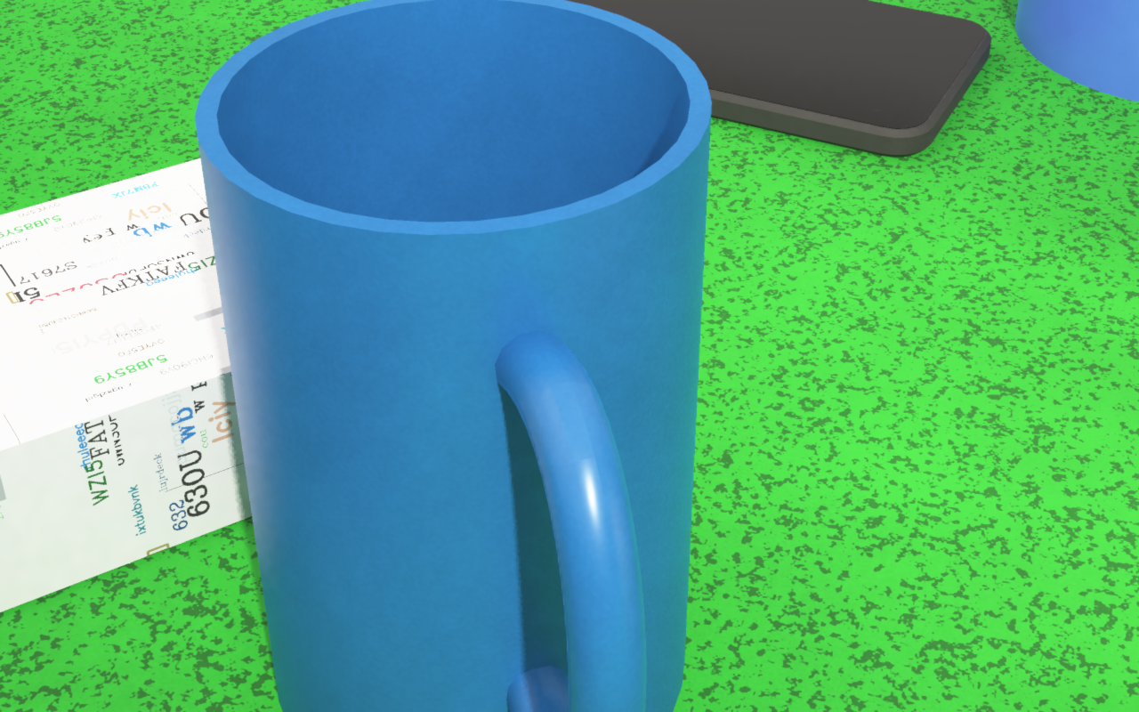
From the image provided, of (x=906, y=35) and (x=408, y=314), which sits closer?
(x=408, y=314)

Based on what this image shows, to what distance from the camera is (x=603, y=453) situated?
215 mm

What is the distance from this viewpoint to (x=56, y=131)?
1.542ft

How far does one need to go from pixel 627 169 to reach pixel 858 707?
101 mm

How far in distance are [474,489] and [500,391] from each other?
1.7 centimetres

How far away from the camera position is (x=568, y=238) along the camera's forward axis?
0.737 ft

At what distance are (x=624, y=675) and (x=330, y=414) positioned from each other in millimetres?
55

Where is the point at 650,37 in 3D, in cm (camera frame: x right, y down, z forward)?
(1.2, -4.8, 26.5)

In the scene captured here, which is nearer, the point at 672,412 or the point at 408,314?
the point at 408,314

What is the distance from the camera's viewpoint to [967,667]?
12.23 inches

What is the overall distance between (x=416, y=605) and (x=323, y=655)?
2.5 centimetres

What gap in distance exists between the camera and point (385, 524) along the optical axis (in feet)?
0.820

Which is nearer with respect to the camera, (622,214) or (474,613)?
(622,214)

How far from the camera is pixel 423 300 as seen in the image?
0.741ft

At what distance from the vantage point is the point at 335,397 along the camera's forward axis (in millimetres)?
239

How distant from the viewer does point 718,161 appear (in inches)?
17.94

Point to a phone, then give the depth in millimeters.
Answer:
(824, 65), 481 millimeters

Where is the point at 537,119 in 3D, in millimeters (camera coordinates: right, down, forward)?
(-5, -38, 286)
